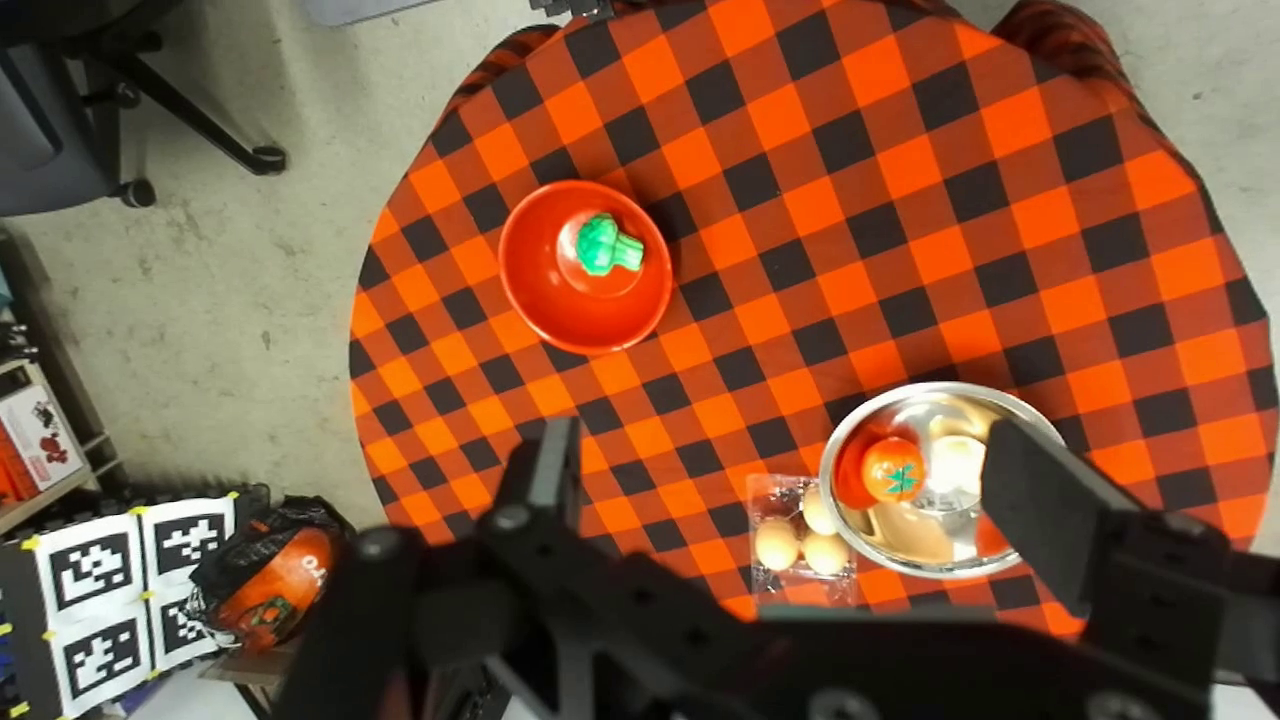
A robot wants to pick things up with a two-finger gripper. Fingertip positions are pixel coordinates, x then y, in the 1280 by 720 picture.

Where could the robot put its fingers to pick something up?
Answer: [[605, 189], [614, 289]]

